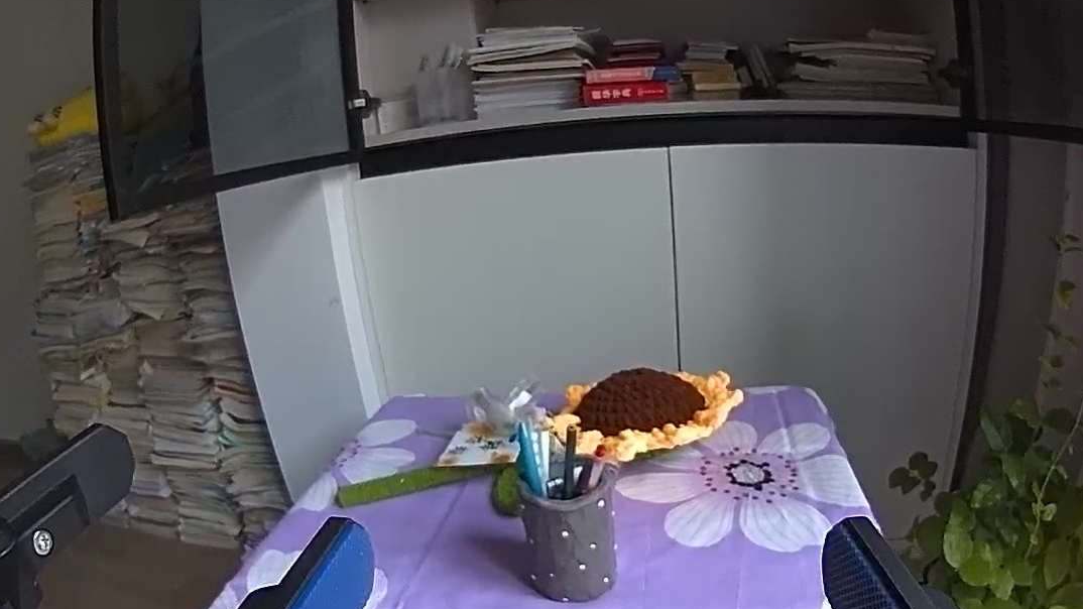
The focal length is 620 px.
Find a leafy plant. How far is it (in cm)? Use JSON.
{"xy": [1039, 552], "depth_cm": 58.9}
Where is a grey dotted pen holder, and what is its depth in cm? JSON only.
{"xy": [568, 537], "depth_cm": 44.0}
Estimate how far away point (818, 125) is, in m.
0.894
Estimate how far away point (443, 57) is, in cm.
96.1
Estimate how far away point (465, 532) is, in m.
0.560
